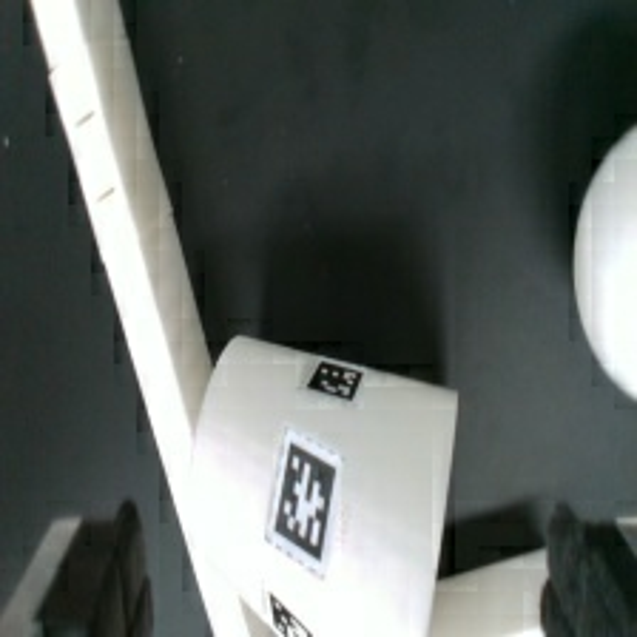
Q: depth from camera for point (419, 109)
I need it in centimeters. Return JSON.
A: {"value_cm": 19.8}
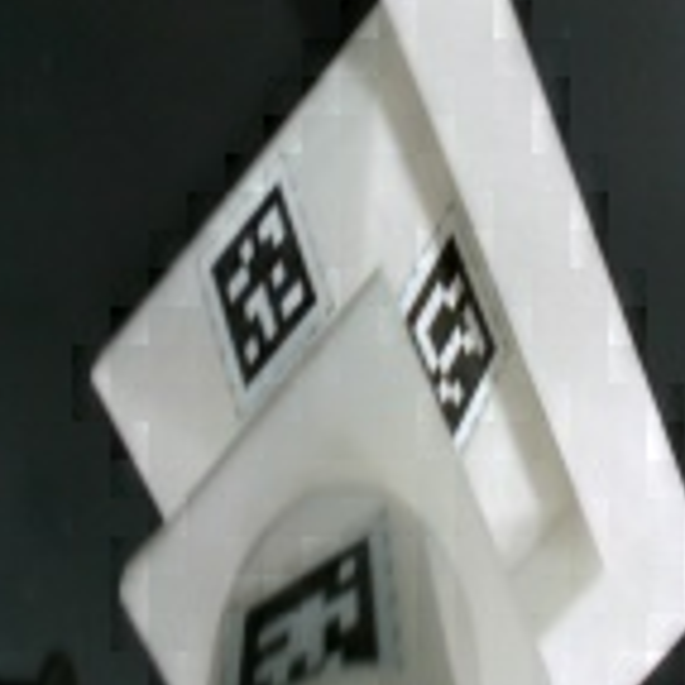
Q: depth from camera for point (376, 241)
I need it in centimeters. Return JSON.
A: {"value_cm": 17.0}
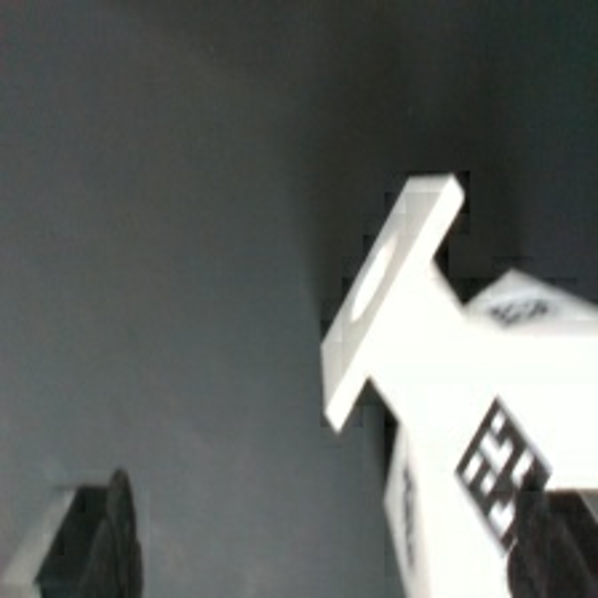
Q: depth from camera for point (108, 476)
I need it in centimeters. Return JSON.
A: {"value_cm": 17.8}
